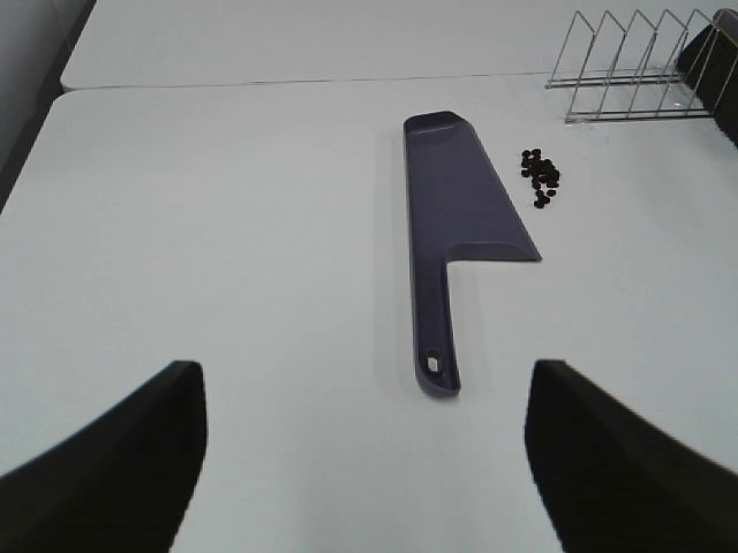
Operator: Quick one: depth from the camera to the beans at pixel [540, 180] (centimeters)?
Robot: Its depth is about 53.5 centimeters.
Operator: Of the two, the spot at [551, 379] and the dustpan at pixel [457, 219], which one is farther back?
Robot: The dustpan at pixel [457, 219], by depth.
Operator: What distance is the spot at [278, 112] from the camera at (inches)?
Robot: Looks like 23.9 inches.
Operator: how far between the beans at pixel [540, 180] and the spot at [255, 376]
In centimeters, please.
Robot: About 31.6 centimeters apart.
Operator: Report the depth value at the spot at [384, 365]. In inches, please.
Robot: 16.0 inches.
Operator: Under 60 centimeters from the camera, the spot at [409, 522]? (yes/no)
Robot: Yes.
